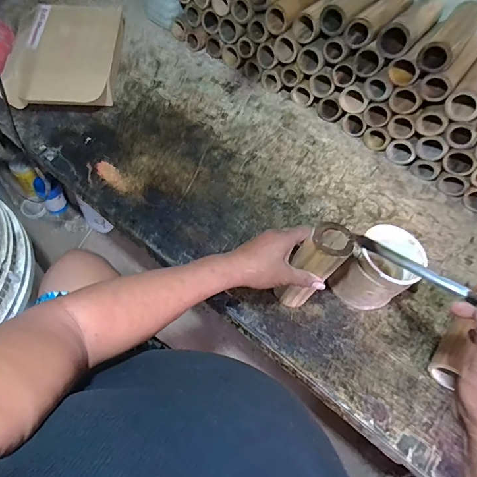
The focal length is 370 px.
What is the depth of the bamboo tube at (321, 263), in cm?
54.2
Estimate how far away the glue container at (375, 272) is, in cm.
58.7
